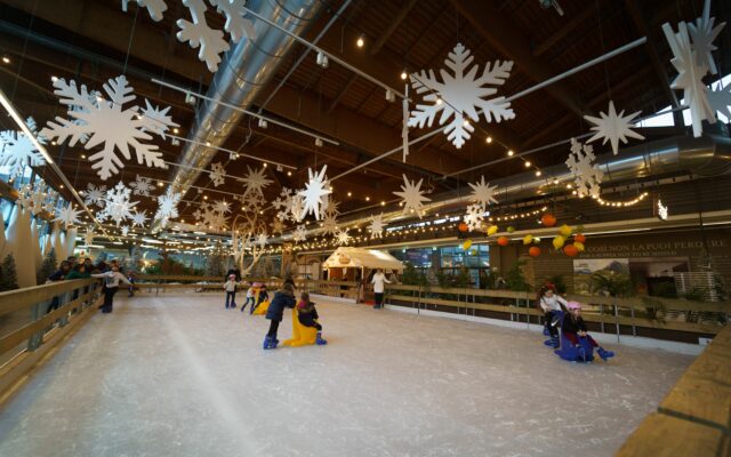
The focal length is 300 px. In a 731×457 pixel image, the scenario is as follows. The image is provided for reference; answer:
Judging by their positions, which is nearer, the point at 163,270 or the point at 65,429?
the point at 65,429

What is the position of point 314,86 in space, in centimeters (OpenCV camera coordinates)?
(-107, -299, 628)

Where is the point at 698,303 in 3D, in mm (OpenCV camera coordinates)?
(5815, 1307, 5211)

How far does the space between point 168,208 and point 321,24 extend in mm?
6090

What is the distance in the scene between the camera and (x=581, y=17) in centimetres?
456

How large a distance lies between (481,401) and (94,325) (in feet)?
23.8

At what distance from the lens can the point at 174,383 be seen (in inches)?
124

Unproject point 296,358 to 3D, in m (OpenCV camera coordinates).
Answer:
(-0.98, 1.83, 4.21)

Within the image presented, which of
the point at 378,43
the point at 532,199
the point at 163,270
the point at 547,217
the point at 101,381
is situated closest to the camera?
the point at 101,381

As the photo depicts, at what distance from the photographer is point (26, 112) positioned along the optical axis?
6578 millimetres

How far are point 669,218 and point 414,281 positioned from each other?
7906 mm

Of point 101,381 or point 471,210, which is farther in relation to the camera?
point 471,210

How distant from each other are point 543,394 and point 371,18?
5.58m

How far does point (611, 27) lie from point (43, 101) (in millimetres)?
11480

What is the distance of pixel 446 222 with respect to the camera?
12711 millimetres

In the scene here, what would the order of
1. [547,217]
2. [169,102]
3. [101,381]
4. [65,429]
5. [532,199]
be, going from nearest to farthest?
[65,429], [101,381], [169,102], [547,217], [532,199]

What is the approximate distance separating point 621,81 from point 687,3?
6.60 ft

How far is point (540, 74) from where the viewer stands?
17.6 ft

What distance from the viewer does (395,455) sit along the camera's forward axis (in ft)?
6.73

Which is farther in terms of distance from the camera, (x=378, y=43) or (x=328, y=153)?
(x=328, y=153)

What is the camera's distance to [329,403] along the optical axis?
2.78 meters

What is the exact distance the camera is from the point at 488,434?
2.34 m

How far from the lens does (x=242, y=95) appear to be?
4.16 meters
